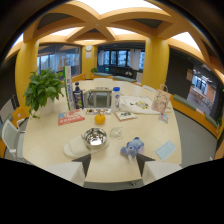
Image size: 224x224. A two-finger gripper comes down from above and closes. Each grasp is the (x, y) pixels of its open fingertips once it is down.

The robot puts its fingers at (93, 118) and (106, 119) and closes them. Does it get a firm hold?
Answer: Yes

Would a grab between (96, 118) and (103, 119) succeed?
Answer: No

